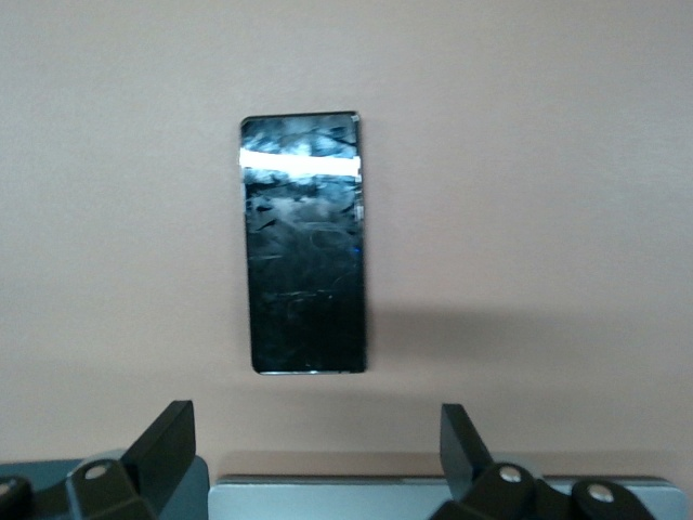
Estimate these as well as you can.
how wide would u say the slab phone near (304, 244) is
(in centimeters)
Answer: 7.2
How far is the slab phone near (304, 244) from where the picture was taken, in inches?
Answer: 10.1
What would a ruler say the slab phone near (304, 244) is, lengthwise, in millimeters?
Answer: 159
